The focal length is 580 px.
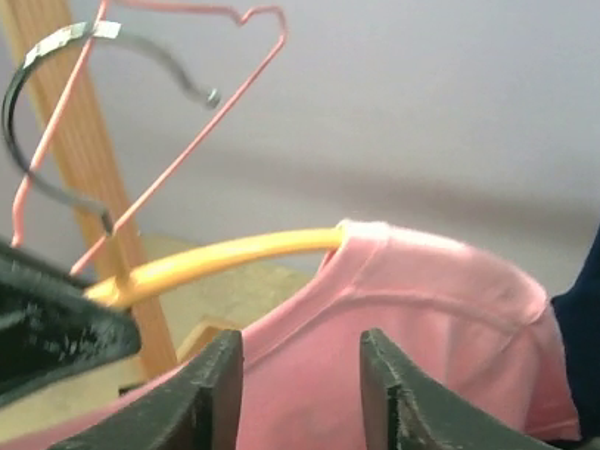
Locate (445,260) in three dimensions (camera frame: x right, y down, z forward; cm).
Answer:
(6.3, 1.6, 25.0)

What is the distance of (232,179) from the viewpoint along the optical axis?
825mm

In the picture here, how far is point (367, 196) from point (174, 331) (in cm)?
31.4

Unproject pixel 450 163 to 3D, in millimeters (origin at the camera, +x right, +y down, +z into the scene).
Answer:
(172, -70, 670)

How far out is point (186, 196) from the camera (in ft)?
2.90

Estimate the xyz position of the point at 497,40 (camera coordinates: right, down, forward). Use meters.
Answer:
(0.192, -0.178, 0.576)

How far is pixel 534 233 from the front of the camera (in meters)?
0.67

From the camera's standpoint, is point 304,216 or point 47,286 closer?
point 47,286

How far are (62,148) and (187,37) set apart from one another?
36.0 cm

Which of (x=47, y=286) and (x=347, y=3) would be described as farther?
(x=347, y=3)

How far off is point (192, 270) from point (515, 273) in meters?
0.16

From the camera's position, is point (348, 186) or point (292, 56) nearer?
point (292, 56)

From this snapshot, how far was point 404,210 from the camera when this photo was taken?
731 millimetres

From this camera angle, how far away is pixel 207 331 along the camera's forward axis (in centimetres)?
70.8

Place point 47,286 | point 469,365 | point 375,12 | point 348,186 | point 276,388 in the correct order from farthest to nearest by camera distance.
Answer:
point 348,186, point 375,12, point 469,365, point 276,388, point 47,286

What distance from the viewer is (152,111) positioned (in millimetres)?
815

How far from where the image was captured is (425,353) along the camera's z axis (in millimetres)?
269

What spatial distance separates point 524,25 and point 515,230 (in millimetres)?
232

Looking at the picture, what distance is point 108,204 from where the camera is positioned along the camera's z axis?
0.47 meters

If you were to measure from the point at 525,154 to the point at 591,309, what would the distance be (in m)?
0.20

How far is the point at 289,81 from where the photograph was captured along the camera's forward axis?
702 mm

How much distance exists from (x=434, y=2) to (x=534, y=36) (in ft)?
0.33

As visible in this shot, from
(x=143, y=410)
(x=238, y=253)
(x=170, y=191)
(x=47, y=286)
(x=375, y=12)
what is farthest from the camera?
(x=170, y=191)
